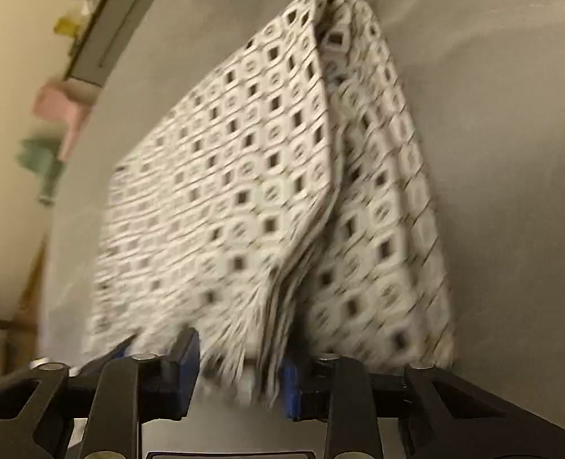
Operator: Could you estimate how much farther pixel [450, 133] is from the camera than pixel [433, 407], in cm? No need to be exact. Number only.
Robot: 6
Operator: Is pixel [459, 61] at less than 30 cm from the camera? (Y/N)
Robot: Y
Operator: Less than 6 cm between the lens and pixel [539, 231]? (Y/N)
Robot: N
